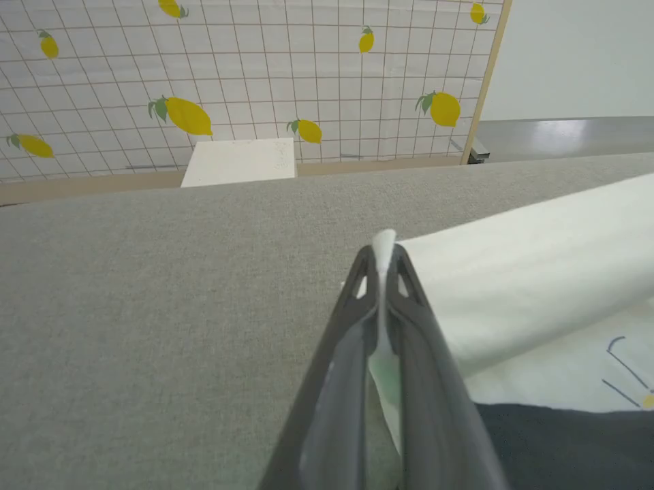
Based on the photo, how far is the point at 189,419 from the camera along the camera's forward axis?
0.600 ft

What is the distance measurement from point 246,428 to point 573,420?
177 millimetres

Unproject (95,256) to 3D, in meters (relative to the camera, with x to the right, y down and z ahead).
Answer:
(-0.177, 0.009, 0.276)

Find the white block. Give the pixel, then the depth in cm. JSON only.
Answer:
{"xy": [238, 162], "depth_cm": 76.4}

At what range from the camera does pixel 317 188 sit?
32.7 centimetres

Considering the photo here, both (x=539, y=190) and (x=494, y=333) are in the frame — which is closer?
(x=494, y=333)

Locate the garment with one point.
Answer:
[582,272]

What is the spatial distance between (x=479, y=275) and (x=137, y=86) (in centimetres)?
78.9

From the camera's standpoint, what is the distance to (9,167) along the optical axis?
82.6 cm

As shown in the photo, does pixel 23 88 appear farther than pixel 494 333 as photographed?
Yes

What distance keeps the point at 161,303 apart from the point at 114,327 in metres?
0.03

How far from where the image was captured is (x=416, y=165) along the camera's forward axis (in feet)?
2.98

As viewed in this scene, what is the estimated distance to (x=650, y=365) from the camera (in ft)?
0.61

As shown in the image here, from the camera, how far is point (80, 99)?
0.73 m

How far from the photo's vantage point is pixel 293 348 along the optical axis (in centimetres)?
20.6

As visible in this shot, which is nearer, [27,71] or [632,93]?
[27,71]

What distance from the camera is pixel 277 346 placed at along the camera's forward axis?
208 millimetres

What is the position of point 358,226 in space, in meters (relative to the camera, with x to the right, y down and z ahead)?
(0.026, -0.016, 0.281)

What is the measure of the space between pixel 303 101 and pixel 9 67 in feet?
1.85
